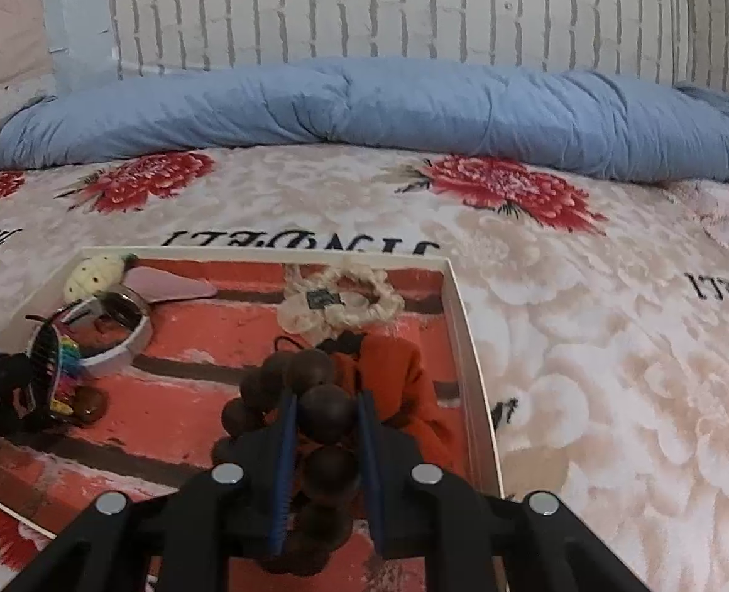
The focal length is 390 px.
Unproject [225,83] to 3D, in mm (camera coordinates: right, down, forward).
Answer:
(-254, -408, 624)

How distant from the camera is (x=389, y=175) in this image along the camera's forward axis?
0.525 m

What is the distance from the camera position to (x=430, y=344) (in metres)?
0.259

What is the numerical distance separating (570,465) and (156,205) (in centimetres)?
52.2

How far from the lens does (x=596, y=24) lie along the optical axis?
74.7 cm

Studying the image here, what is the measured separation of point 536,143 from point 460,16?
534mm

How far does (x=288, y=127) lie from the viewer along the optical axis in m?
0.626

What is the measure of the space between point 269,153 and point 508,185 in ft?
1.259

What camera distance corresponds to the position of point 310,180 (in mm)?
500

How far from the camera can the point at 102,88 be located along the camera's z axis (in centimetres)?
70.4

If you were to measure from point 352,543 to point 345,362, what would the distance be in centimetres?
8.5

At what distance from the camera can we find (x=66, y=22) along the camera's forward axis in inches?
29.87

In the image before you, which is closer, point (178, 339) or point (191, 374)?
point (191, 374)

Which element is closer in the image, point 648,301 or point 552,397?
point 552,397

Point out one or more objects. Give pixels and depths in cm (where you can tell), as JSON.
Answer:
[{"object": "dark wooden bead bracelet", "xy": [324, 415]}, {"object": "orange scrunchie", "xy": [390, 378], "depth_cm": 15.9}]

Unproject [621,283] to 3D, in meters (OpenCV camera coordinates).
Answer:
(0.252, -0.012, 0.317)

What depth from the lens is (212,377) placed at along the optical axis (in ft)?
0.734

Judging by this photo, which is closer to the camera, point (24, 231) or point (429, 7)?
point (24, 231)
